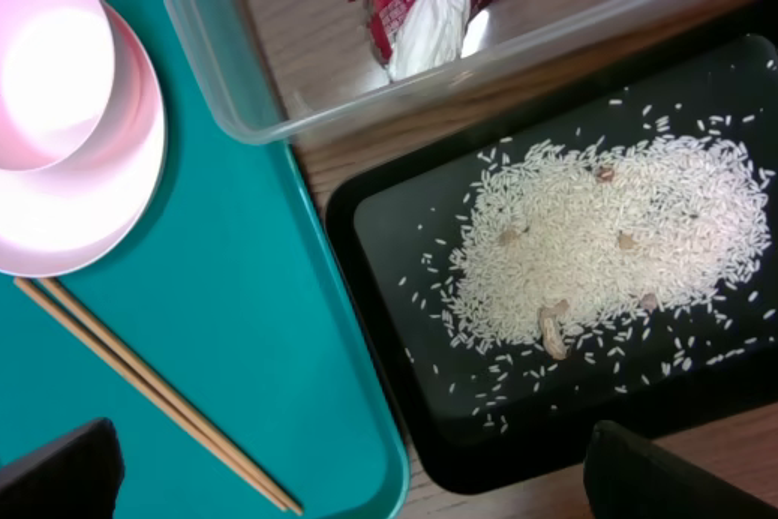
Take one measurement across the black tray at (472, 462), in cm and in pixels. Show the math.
Real span ≈ 19.5 cm
Edges: (568, 87), (695, 425)
Span in the image = √((695 − 568)² + (425 − 87)²) = 361 px
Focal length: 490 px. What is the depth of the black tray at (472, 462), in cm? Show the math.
Distance from the camera = focal length × real span / span in the image = 490 × 19.5 / 361 = 26.5 cm
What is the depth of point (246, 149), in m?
0.309
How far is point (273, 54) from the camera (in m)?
0.302
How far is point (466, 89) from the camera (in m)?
0.288
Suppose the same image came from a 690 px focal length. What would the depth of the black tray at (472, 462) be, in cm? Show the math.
Distance from the camera = focal length × real span / span in the image = 690 × 19.5 / 361 = 37.3 cm
